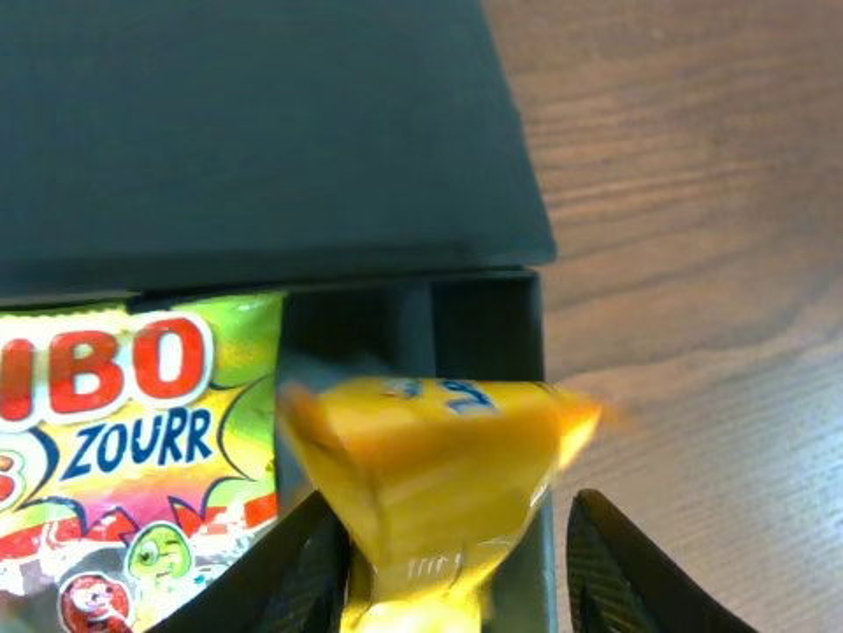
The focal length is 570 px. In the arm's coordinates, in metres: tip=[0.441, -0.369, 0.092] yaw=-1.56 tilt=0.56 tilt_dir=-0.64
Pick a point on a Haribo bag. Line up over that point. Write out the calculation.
Haribo bag: at (64, 422)
Where the gripper would land: (345, 415)
Gap right in the picture ≈ -0.075 m
Gap up in the picture ≈ 0.006 m
Picture right, in the arm's axes = (cos(yaw), sin(yaw)) = (cos(-1.56), sin(-1.56)) = (0.011, -1.000)
Picture up, in the arm's axes = (-sin(yaw), cos(yaw)) = (1.000, 0.011)
Move = gap right × picture right + gap up × picture up = -0.075 × (0.011, -1.000) + 0.006 × (1.000, 0.011) = (0.005, 0.075) m
Goal = tip + move = (0.441, -0.369) + (0.005, 0.075) = (0.446, -0.294) m
Length of the move = √(0.005² + 0.075²) = 0.075 m
Lined up to begin with (within 0.02 m)? 0.075 ≥ 0.02, so no
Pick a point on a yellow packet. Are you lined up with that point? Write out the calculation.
Yellow packet: at (434, 466)
Where the gripper would land: (345, 415)
Gap right in the picture ≈ -0.007 m (measured in the arm's xy plane; from this camera angle, the point appears right of the landing spot)
Gap up in the picture ≈ 0.013 m (measured in the arm's xy plane; from this camera angle, the point appears below the landing spot)
Picture right, in the arm's axes = (cos(yaw), sin(yaw)) = (cos(-1.56), sin(-1.56)) = (0.011, -1.000)
Picture up, in the arm's axes = (-sin(yaw), cos(yaw)) = (1.000, 0.011)
Move = gap right × picture right + gap up × picture up = -0.007 × (0.011, -1.000) + 0.013 × (1.000, 0.011) = (0.013, 0.007) m
Goal = tip + move = (0.441, -0.369) + (0.013, 0.007) = (0.454, -0.362) m
Length of the move = √(0.013² + 0.007²) = 0.015 m
Lined up (within 0.02 m)? 0.015 < 0.02, so yes
